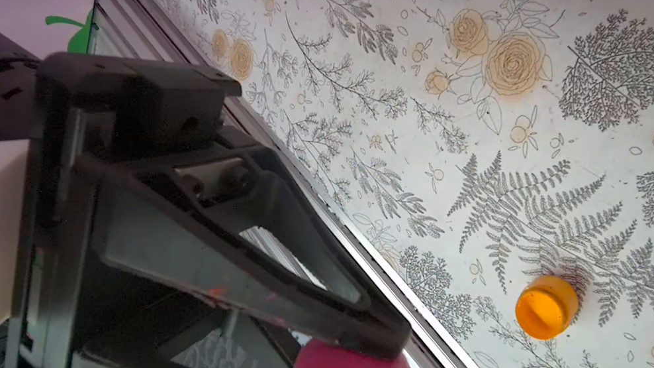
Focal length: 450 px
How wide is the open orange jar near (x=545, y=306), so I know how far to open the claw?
0.041 m

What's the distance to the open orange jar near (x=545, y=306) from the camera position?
Maybe 0.285 m.

